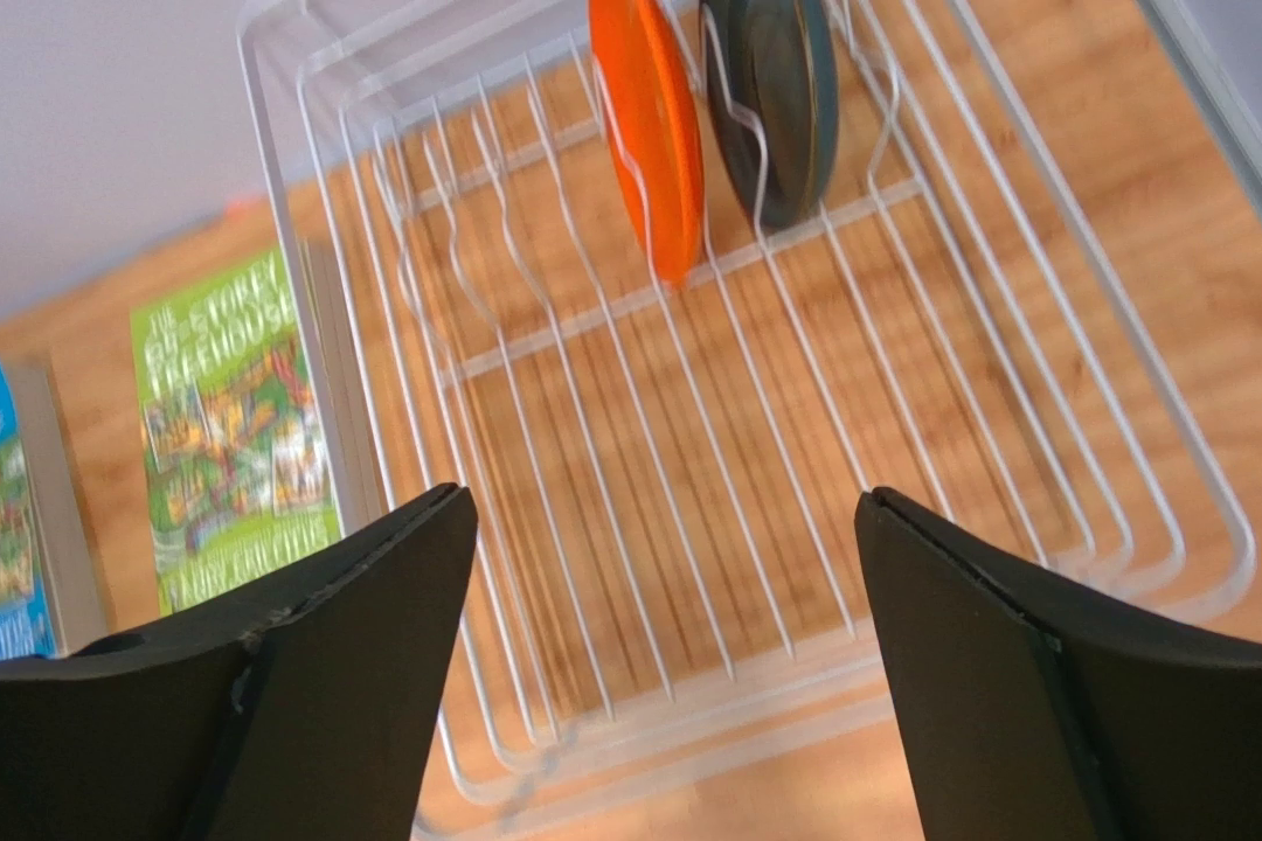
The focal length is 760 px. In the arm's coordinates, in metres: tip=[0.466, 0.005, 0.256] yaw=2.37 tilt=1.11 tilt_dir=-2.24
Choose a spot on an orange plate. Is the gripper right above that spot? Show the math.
Orange plate: at (632, 39)
Spot straight below the gripper: (764, 553)
Offset right in the image ≈ -0.035 m
Offset up in the image ≈ 0.202 m
Image right, in the arm's axes = (cos(yaw), sin(yaw)) = (cos(2.37), sin(2.37)) = (-0.717, 0.697)
Image up, in the arm's axes = (-sin(yaw), cos(yaw)) = (-0.697, -0.717)
Move = offset right × image right + offset up × image up = -0.035 × (-0.717, 0.697) + 0.202 × (-0.697, -0.717) = (-0.116, -0.169) m
Goal = tip + move = (0.466, 0.005) + (-0.116, -0.169) = (0.350, -0.164) m
Distance to move = √((-0.116)² + (-0.169)²) = 0.205 m
Lined up (within 0.02 m)? 0.205 ≥ 0.02, so no
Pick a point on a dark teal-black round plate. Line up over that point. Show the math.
Dark teal-black round plate: at (798, 77)
Spot straight below the gripper: (764, 553)
Offset right in the image ≈ 0.031 m
Offset up in the image ≈ 0.181 m
Image right, in the arm's axes = (cos(yaw), sin(yaw)) = (cos(2.37), sin(2.37)) = (-0.717, 0.697)
Image up, in the arm's axes = (-sin(yaw), cos(yaw)) = (-0.697, -0.717)
Move = offset right × image right + offset up × image up = 0.031 × (-0.717, 0.697) + 0.181 × (-0.697, -0.717) = (-0.148, -0.108) m
Goal = tip + move = (0.466, 0.005) + (-0.148, -0.108) = (0.318, -0.103) m
Distance to move = √((-0.148)² + (-0.108)²) = 0.183 m
Lined up to begin with (within 0.02 m)? 0.183 ≥ 0.02, so no
